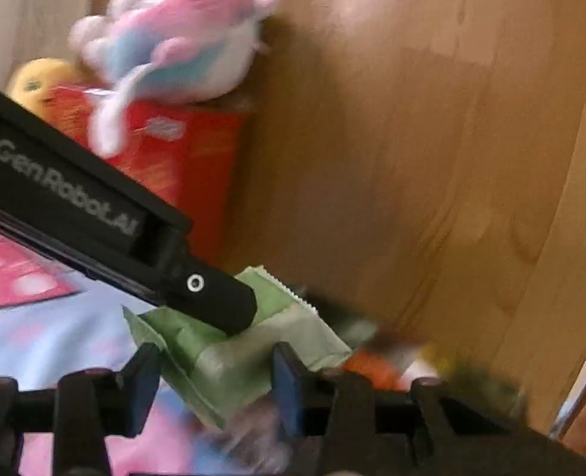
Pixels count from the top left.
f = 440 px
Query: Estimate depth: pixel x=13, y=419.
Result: around 6.7cm
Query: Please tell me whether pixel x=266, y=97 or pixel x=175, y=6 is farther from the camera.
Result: pixel x=266, y=97
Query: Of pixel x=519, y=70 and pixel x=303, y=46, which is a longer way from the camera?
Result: pixel x=303, y=46
